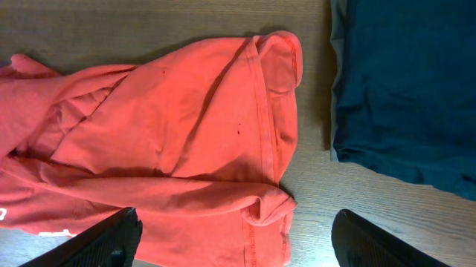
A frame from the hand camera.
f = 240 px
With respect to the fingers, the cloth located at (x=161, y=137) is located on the left.
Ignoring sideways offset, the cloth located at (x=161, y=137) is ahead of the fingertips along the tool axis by 0.224 m.
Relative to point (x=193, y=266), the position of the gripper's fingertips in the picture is higher.
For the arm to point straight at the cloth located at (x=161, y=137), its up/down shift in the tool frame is 0.071 m down.
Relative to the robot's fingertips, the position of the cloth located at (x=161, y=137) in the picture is higher.
